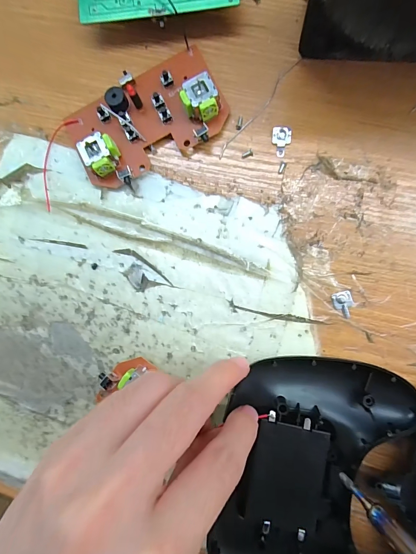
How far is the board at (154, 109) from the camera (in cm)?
18.1
